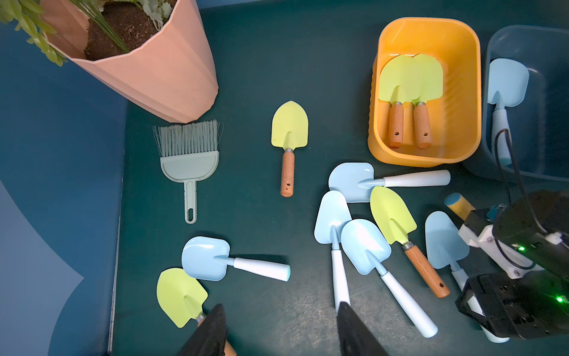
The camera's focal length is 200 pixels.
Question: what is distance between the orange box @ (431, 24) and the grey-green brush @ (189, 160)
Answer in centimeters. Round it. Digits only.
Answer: 50

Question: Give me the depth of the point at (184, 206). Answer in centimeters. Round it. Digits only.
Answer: 39

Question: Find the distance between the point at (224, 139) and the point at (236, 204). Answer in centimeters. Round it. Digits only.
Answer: 13

